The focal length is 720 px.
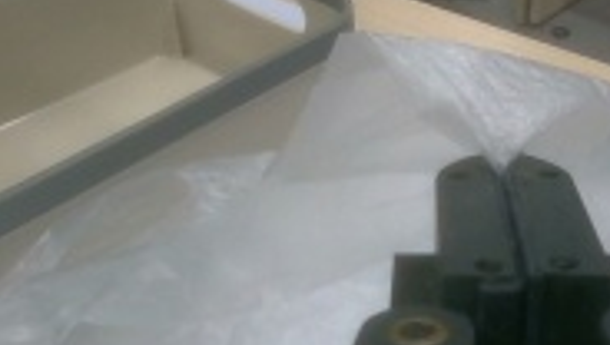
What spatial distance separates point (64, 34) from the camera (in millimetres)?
470

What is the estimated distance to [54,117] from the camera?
0.469 metres

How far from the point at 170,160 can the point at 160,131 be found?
0.016m

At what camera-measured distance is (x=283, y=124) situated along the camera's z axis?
361 mm

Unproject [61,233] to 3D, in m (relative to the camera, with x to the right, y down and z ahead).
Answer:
(-0.089, 0.023, 0.289)

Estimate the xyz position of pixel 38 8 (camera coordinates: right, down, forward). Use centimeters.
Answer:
(-15.2, -9.6, 45.2)

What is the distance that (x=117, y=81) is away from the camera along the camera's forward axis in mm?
495

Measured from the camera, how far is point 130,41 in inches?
19.65

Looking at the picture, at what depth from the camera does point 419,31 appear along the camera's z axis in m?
0.572

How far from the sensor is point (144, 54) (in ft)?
1.673

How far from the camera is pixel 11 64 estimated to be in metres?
0.456

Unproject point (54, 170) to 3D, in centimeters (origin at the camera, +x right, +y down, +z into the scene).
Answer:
(-9.0, -0.1, 28.4)

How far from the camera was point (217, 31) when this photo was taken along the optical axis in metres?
0.484
